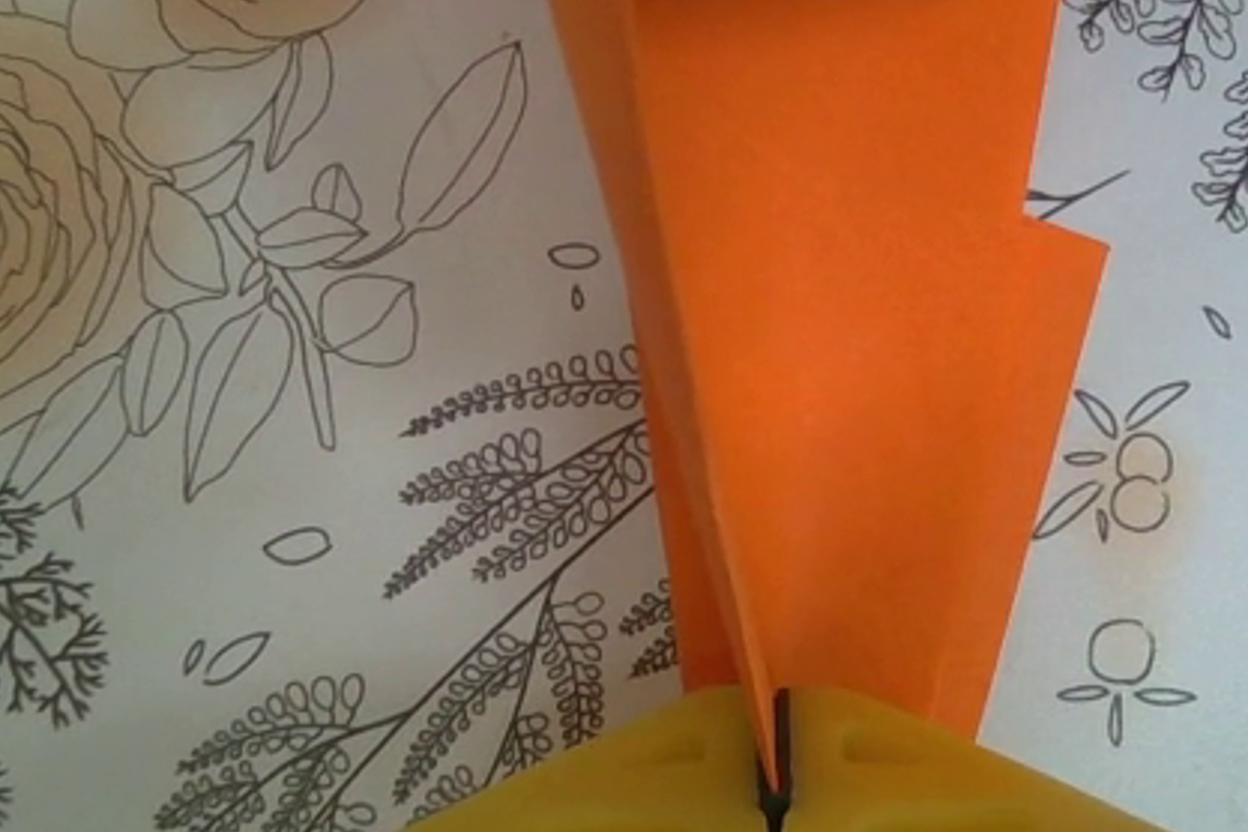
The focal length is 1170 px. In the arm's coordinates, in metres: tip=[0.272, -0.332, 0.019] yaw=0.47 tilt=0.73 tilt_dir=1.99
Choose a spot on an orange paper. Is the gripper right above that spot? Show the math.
Orange paper: at (857, 318)
Spot straight below the gripper: (773, 742)
Error right in the picture ~ 0.008 m
Error up in the picture ~ 0.036 m
Picture right, in the arm's axes = (cos(yaw), sin(yaw)) = (cos(0.47), sin(0.47)) = (0.892, 0.453)
Picture up, in the arm's axes = (-sin(yaw), cos(yaw)) = (-0.453, 0.892)
Move = error right * picture right + error up * picture up = 0.008 * (0.892, 0.453) + 0.036 * (-0.453, 0.892) = (-0.009, 0.036) m
Goal = tip + move = (0.272, -0.332) + (-0.009, 0.036) = (0.263, -0.296) m
Distance to move = sqrt((-0.009)**2 + 0.036**2) = 0.037 m
Lined up (within 0.02 m)? 0.037 >= 0.02, so no
